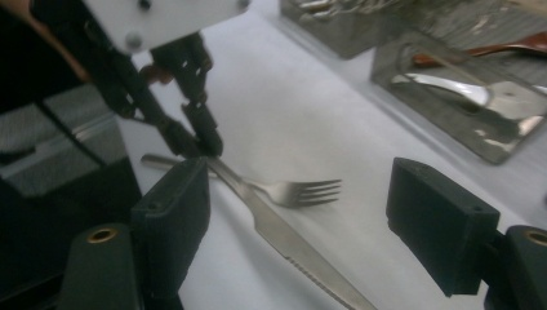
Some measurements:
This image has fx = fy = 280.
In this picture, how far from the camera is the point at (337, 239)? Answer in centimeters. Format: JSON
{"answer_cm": 20.9}
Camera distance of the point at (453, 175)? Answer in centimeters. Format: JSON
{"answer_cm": 23.1}
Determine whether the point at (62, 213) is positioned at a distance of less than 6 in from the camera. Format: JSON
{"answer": false}
